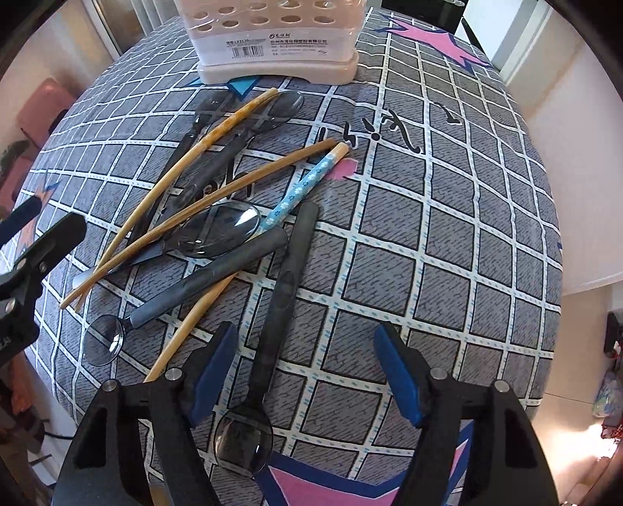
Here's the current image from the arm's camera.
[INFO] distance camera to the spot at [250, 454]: 9.4 cm.
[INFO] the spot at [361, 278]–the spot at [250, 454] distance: 11.3 cm.
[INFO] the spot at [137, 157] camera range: 15.1 cm.
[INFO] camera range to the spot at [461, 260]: 12.8 cm.
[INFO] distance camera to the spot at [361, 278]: 12.6 cm.
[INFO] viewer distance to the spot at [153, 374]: 11.0 cm.
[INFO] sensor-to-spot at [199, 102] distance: 16.4 cm.
